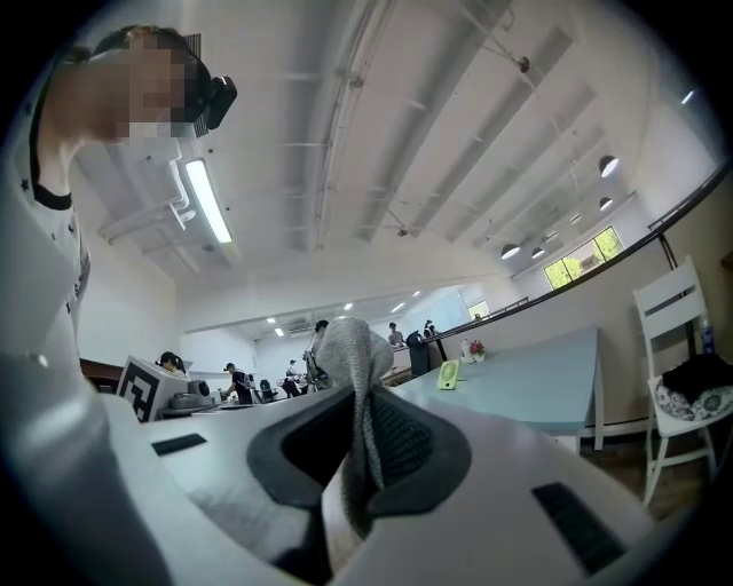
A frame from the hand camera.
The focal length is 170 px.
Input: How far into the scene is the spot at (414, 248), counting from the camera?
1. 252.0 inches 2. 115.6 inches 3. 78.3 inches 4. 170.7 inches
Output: 4. 170.7 inches
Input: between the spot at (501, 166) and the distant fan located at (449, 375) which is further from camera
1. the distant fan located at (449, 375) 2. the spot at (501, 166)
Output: 2. the spot at (501, 166)
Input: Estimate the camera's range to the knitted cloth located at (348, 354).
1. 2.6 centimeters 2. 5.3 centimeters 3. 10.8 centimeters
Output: 3. 10.8 centimeters
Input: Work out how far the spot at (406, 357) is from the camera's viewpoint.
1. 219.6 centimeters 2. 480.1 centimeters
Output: 1. 219.6 centimeters
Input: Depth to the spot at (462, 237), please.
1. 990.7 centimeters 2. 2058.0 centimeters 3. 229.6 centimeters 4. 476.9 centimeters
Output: 4. 476.9 centimeters
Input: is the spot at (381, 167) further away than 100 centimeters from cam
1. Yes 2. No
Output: 1. Yes
